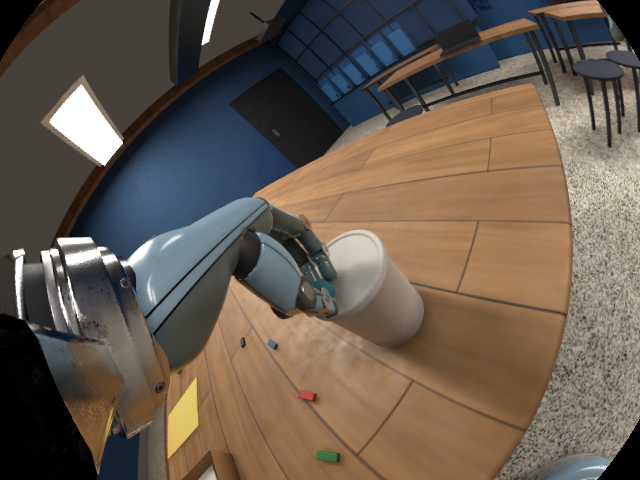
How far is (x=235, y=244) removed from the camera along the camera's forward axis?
3.66 inches

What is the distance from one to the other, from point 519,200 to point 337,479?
0.451 m

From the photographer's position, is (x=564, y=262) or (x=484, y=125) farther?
(x=484, y=125)

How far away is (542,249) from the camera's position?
16.9 centimetres

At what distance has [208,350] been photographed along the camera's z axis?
66.1 centimetres

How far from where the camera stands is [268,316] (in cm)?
52.8

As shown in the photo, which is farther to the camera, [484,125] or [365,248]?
[484,125]

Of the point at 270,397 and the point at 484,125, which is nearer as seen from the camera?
the point at 270,397

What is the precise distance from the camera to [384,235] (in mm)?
416

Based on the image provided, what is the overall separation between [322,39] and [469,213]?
5.081 metres

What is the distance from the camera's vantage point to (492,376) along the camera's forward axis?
143 mm

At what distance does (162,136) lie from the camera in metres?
3.232

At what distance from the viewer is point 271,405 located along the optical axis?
1.037 feet

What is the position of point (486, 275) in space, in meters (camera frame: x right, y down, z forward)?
(0.207, 0.044, 0.218)

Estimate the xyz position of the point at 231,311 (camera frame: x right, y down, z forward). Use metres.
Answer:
(-0.321, 0.259, 0.728)

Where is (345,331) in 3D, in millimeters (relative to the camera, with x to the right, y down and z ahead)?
(41, 146, 331)

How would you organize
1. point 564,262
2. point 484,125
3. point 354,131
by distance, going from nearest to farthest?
point 564,262 → point 484,125 → point 354,131

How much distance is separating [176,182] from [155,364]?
4.529 metres

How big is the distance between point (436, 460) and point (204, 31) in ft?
13.600

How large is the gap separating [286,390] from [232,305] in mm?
513

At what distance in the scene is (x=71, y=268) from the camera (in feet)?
0.088

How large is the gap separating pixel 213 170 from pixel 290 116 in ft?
7.227

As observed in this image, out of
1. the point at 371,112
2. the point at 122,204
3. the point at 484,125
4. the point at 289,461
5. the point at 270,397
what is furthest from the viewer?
the point at 371,112
